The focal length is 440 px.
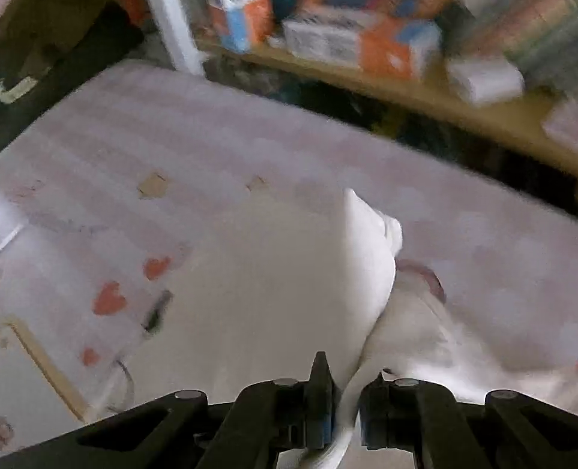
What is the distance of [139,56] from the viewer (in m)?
0.664

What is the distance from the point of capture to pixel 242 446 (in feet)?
0.222

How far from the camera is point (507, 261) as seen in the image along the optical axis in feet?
0.929

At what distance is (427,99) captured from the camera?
356mm

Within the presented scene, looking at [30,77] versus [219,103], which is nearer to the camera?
[219,103]

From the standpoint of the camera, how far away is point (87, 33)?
0.620 m

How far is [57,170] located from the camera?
0.492 m

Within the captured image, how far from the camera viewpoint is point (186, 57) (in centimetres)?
54.6

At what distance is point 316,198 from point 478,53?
0.644 feet

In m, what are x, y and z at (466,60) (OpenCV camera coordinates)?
(0.147, -0.151, 0.339)

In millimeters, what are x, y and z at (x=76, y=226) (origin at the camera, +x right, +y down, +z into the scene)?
(-214, -10, 413)

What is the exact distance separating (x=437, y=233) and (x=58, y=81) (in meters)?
0.619

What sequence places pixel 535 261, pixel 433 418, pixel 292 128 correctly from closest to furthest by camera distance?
pixel 433 418 < pixel 535 261 < pixel 292 128

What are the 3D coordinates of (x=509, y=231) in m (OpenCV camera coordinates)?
(0.159, -0.003, 0.298)

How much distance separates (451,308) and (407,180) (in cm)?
12.2

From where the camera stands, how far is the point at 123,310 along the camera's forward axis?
0.331 metres

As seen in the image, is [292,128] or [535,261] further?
[292,128]

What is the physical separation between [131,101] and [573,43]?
1.682 feet

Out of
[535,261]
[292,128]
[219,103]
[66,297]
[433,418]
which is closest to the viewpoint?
[433,418]

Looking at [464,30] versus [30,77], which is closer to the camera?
[464,30]

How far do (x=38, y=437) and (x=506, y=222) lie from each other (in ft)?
1.278

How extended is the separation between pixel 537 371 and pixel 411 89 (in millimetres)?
255

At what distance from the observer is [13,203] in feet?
1.569
